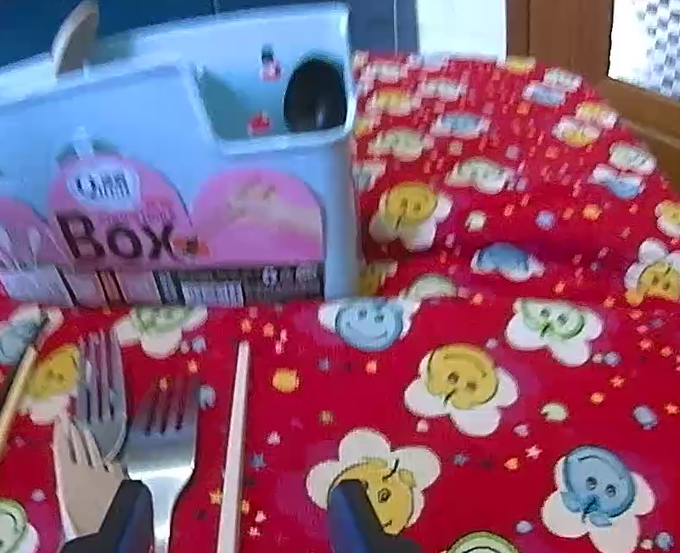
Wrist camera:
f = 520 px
Prompt: What's the depth of the spot at (428, 59) in this frame?
Response: Approximately 0.453 metres.

Prompt: How far is the spot at (554, 382) from where the picture was taken?
Response: Roughly 0.173 metres.

Prompt: What is the direct line distance between the spot at (428, 59) and the spot at (177, 35)?
Response: That's roughly 0.307 metres.

